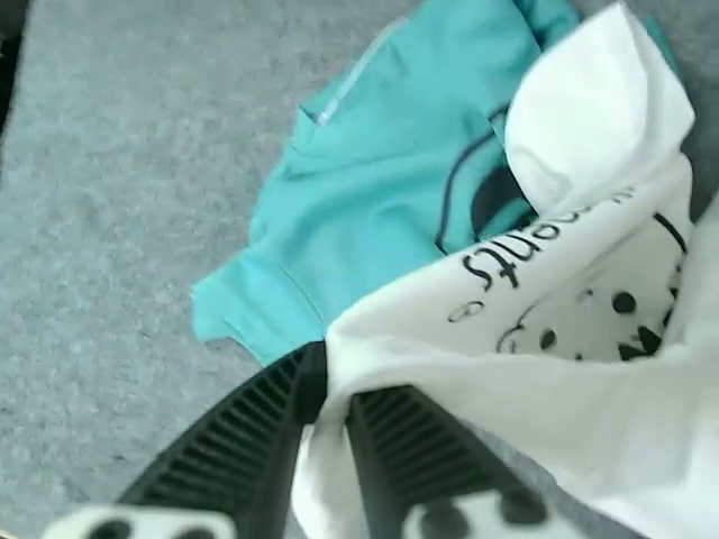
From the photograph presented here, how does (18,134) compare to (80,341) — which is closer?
(80,341)

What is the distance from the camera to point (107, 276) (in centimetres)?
34.5

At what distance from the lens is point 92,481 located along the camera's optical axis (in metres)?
0.33

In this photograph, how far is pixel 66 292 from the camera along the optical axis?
0.35m

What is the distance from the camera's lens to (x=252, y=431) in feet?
0.32

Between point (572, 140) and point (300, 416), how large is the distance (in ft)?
0.55

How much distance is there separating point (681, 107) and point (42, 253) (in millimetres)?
395

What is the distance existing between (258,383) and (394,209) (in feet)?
0.49

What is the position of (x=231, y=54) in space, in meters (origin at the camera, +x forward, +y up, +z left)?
(0.328, 0.139, 0.081)

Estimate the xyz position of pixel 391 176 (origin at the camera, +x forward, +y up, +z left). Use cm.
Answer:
(24.6, 4.6, -1.7)

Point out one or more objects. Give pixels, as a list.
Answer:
- white shirt (562, 382)

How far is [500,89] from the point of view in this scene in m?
0.23

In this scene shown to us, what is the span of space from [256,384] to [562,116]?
0.18 metres

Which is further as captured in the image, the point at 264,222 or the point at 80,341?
the point at 80,341

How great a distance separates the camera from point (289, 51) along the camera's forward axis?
1.032 feet

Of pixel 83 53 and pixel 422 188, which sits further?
pixel 83 53

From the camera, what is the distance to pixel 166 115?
1.118ft

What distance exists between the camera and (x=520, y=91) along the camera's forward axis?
0.23 metres
